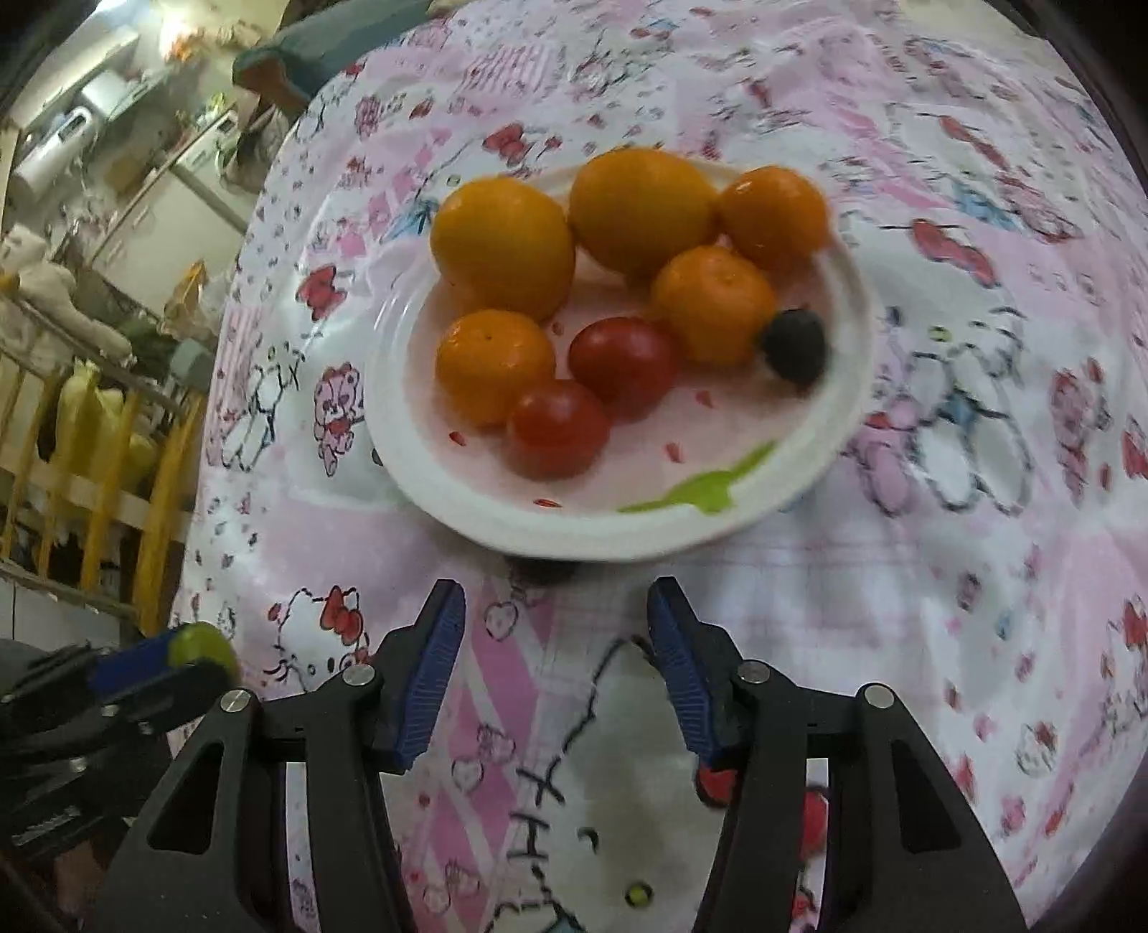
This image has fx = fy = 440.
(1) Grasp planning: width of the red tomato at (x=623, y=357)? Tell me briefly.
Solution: Something like 34 millimeters.
